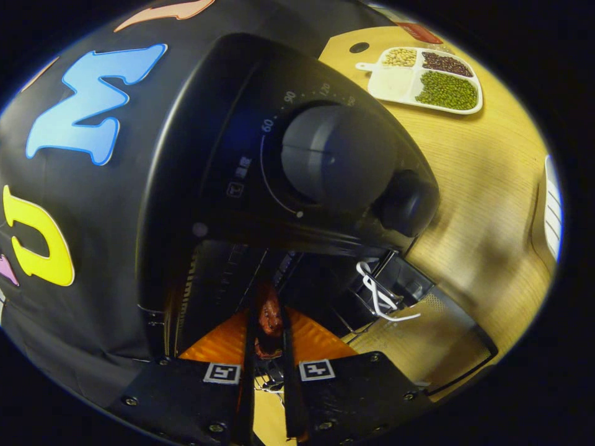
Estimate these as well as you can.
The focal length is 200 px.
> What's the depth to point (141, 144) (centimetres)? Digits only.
23.8
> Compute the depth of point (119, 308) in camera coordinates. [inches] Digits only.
12.0
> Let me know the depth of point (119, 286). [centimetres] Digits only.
29.8
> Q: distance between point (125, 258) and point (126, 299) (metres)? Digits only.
0.144
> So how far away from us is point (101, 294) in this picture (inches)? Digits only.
10.7
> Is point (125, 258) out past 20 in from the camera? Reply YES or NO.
NO
